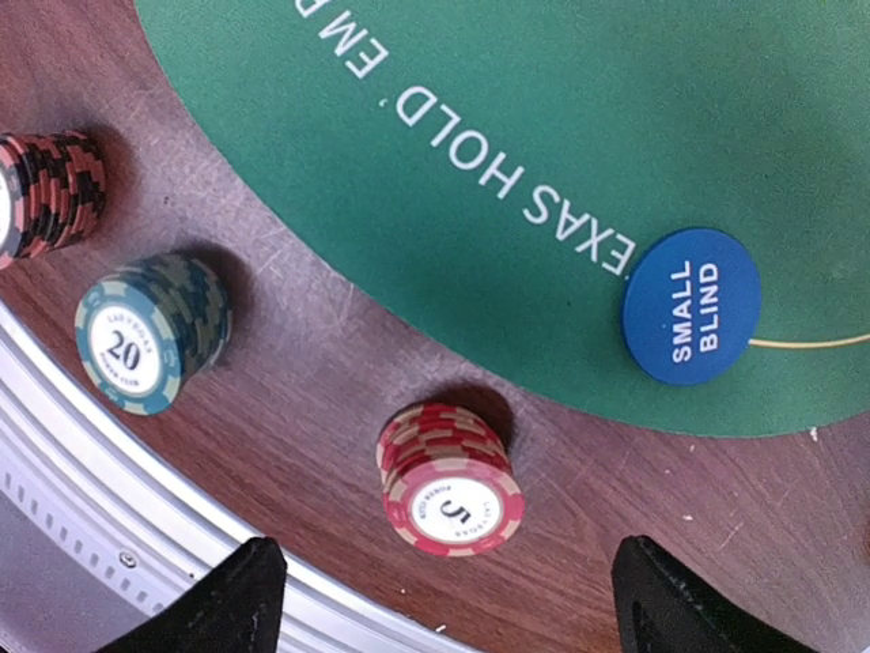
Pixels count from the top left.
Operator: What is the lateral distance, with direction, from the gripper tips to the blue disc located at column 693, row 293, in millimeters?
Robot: right by 71 mm
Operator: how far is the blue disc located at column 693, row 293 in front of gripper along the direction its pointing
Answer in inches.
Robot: 2.0 in
